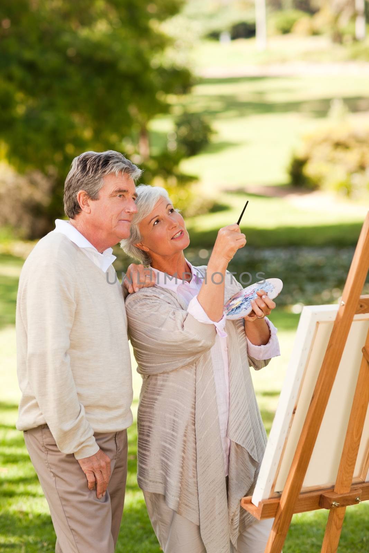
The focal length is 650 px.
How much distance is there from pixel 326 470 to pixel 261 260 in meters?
15.6

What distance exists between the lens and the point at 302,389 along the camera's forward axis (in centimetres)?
222

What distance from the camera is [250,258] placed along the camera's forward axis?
1833 centimetres

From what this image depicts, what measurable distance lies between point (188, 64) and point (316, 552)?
33.7 meters

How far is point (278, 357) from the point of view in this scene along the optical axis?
838 centimetres

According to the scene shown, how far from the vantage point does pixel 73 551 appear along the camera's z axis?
2.51m

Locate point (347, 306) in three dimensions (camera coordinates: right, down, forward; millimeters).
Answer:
(533, 97, 2148)

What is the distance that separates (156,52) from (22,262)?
6.60 m

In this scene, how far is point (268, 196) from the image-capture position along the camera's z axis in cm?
2836

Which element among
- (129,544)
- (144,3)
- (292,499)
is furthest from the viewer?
(144,3)

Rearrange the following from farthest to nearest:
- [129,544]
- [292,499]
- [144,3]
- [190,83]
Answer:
[190,83] > [144,3] > [129,544] > [292,499]

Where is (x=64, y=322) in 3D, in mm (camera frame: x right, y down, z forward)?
(-442, 172, 2416)

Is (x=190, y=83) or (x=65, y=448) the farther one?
(x=190, y=83)

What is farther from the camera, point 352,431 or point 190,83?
point 190,83

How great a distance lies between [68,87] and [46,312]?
12.0 m

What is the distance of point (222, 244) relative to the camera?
2.52 meters

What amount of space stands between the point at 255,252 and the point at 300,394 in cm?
1711

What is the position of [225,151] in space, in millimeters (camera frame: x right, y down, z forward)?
(2318, -7042, 36875)

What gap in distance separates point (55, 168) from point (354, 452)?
1343 cm

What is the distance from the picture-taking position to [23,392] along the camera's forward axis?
2559 mm

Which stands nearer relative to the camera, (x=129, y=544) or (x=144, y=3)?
(x=129, y=544)

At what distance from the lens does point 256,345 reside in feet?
9.70

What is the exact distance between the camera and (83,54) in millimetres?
13859
